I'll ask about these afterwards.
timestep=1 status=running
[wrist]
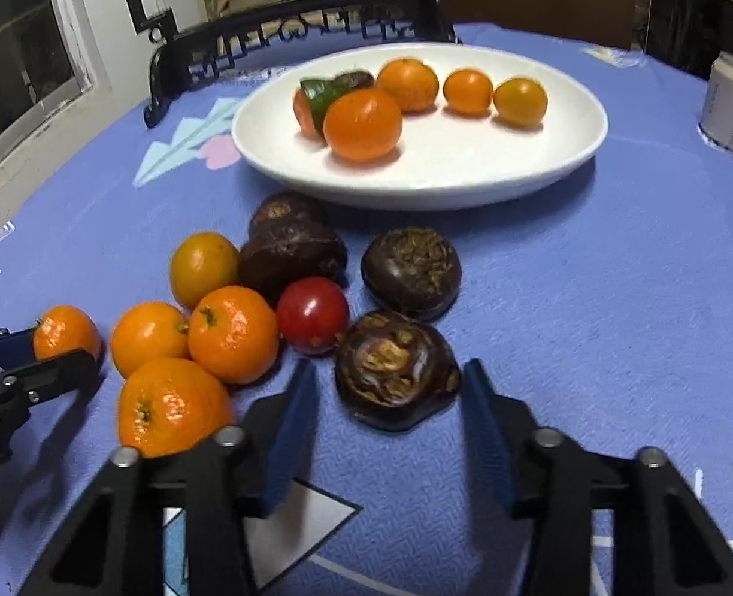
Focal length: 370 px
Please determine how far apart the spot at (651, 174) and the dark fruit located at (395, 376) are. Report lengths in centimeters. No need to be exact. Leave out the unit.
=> 23
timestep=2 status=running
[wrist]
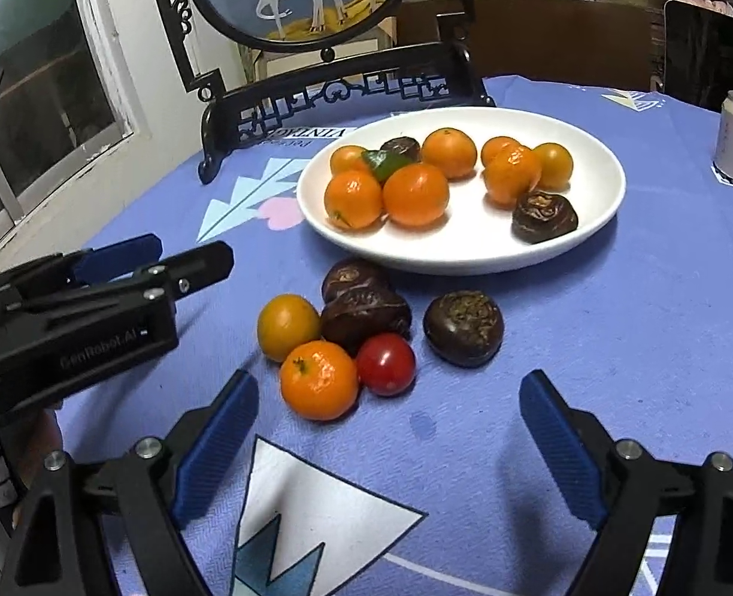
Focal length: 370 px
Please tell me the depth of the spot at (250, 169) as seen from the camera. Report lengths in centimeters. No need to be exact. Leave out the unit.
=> 42
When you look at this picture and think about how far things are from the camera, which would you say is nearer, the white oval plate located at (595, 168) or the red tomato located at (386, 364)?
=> red tomato
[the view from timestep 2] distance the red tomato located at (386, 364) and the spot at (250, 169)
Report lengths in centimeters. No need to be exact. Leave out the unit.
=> 35
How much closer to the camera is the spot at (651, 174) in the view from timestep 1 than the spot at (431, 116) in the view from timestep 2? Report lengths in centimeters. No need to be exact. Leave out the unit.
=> 16
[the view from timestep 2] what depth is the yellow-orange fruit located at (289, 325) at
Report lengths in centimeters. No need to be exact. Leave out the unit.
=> 18
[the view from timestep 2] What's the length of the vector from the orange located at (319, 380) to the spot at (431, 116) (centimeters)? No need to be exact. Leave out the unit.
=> 31
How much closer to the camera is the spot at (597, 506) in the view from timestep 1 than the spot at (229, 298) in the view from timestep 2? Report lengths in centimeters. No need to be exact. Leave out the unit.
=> 19
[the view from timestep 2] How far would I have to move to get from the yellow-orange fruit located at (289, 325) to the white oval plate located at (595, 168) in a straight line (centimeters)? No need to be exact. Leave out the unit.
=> 26
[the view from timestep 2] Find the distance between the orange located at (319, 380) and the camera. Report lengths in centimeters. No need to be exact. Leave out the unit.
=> 16
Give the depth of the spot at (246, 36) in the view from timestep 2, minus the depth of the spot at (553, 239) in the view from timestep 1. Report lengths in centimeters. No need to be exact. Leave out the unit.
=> 20
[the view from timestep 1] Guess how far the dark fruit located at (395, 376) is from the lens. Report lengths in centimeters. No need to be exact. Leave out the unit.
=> 11
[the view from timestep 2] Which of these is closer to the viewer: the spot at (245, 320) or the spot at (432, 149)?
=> spot at (245, 320)
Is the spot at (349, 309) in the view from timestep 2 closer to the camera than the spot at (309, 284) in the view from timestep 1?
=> No.
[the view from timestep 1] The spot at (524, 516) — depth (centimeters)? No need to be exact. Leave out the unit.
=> 6
